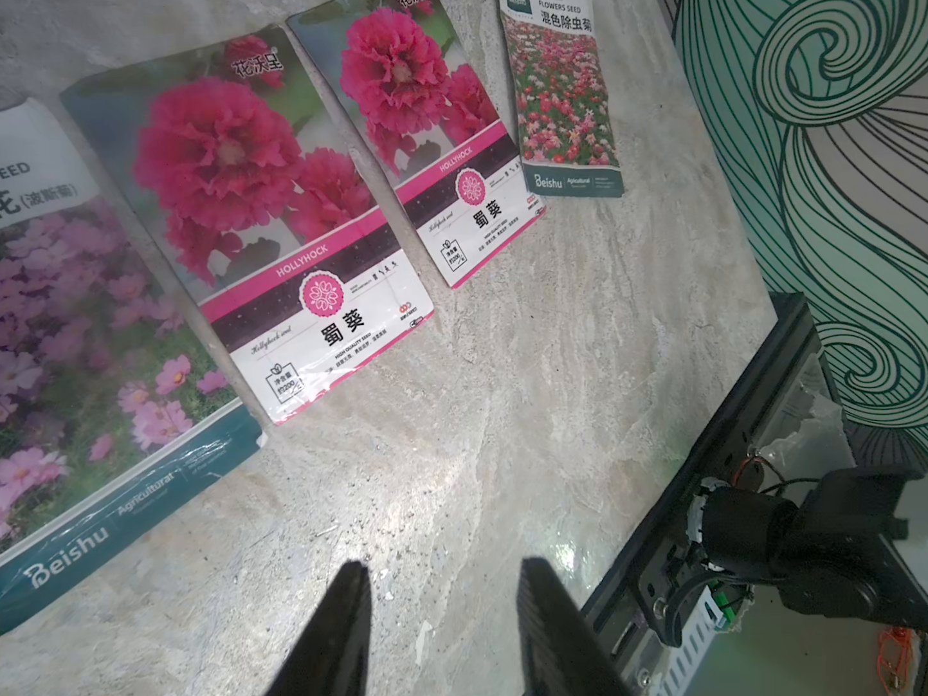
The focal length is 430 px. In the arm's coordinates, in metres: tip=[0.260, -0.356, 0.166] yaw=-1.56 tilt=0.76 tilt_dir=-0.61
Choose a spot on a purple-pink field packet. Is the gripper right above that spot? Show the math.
Purple-pink field packet: pixel (2, 348)
Spot straight below the gripper: (303, 463)
Error right in the picture ≈ -0.121 m
Error up in the picture ≈ 0.053 m
Picture right, in the arm's axes = (cos(yaw), sin(yaw)) = (cos(-1.56), sin(-1.56)) = (0.011, -1.000)
Picture up, in the arm's axes = (-sin(yaw), cos(yaw)) = (1.000, 0.011)
Move = error right × picture right + error up × picture up = -0.121 × (0.011, -1.000) + 0.053 × (1.000, 0.011) = (0.052, 0.122) m
Target = tip + move = (0.260, -0.356) + (0.052, 0.122) = (0.312, -0.234) m
Distance to move = √(0.052² + 0.122²) = 0.133 m
Lined up (within 0.02 m)? 0.133 ≥ 0.02, so no
